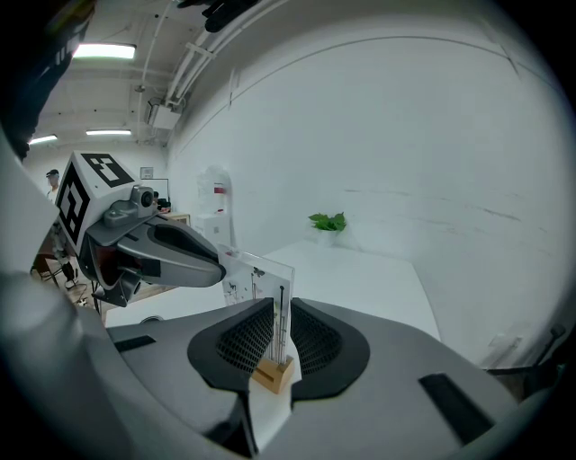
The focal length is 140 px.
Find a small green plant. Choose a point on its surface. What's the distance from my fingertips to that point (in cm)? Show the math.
Where the fingertips would meet: pixel (279, 292), depth ≈ 10.7 cm
Small green plant: pixel (322, 223), depth ≈ 66.4 cm
Ahead = object depth − fingertip depth = 66.4 − 10.7 = 55.7 cm
Right of the fingertips ≈ 17.8 cm
Down from the fingertips ≈ -8.0 cm
Distance = √(ahead² + right² + down²) = √(55.7² + 17.8² + (-8.0)²) = 59.0 cm
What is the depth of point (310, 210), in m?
0.794
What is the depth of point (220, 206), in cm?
127.0
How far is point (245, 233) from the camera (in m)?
1.192
